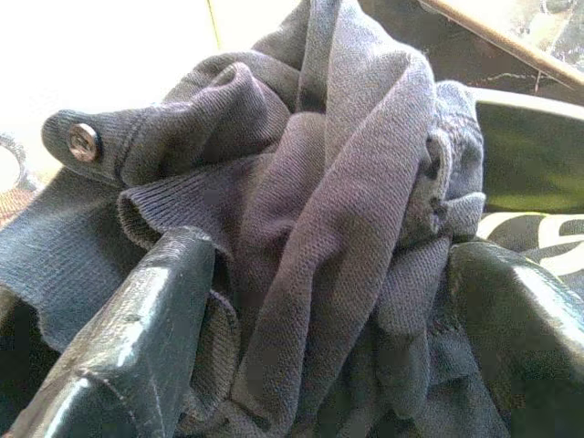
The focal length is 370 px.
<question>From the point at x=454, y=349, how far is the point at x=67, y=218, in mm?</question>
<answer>My estimate is 109 mm.</answer>
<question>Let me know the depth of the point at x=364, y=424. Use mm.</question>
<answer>Depth: 105 mm.</answer>
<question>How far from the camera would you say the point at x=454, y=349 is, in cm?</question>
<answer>9.8 cm.</answer>
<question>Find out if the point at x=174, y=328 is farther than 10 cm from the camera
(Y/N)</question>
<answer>N.</answer>
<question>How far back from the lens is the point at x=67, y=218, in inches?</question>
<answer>It's roughly 3.9 in from the lens.</answer>
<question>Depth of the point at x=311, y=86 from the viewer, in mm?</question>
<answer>Maybe 123 mm.</answer>
